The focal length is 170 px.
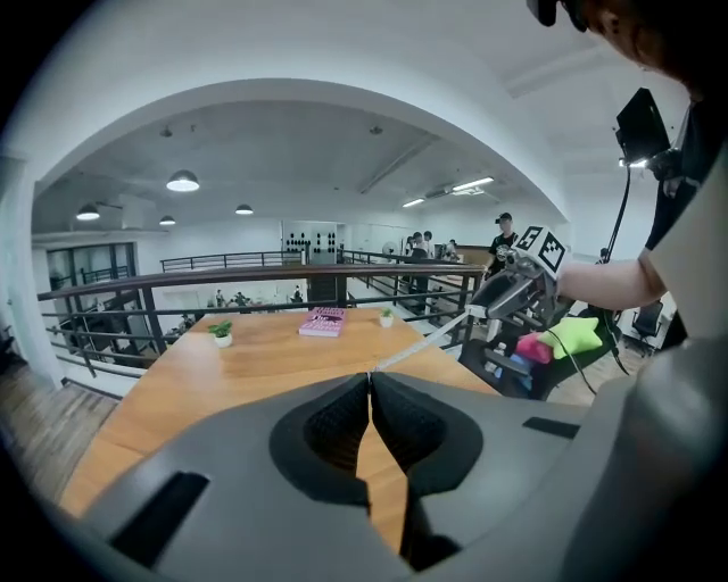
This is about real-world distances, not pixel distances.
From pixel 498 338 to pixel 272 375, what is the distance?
1196 mm

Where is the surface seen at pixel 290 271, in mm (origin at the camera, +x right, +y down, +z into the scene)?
(-405, -100, 888)

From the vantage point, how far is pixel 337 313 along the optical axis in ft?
2.645

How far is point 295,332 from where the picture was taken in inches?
25.66

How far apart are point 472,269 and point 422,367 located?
4.116ft

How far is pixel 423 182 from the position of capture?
456.9 cm

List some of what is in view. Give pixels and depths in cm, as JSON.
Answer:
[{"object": "dark metal railing", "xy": [228, 274], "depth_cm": 77.4}]

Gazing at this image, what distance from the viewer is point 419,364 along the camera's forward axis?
50.1 cm

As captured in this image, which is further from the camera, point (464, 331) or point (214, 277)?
point (464, 331)

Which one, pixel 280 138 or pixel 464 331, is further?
pixel 280 138

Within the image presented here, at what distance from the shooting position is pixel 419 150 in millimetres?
2988

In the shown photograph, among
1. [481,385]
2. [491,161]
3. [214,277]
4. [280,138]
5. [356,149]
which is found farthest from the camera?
[356,149]

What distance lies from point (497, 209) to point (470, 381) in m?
5.714

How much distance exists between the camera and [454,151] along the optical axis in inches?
112.79

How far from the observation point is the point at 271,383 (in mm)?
382

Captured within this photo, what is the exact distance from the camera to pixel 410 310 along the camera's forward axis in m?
2.880

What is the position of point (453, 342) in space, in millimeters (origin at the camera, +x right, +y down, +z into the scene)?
(946, 574, 1692)

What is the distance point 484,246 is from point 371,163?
402.0cm
